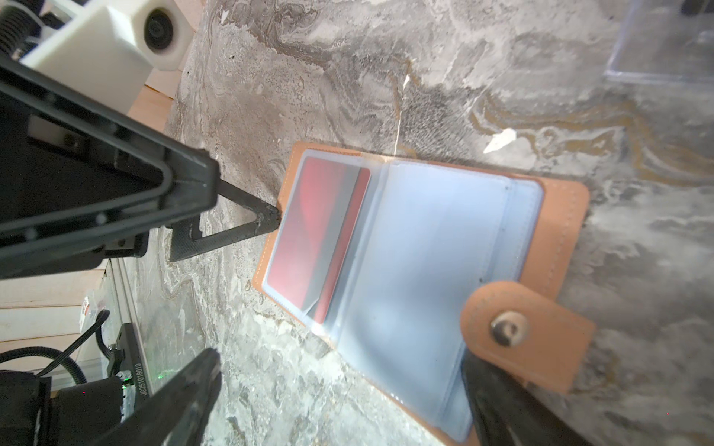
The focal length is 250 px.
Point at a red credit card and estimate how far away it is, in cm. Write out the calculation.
Position in the image: (328, 196)
Opposite edges: (293, 303), (338, 162)
Size in pixels = √((338 - 293)² + (303 - 162)²) = 148 px
Actual size ≈ 8.4 cm
Depth = focal length · actual size / size in pixels = 250 · 8.4 / 148 = 14.2 cm
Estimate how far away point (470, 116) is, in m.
0.12
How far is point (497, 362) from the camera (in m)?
0.07
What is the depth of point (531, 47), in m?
0.11
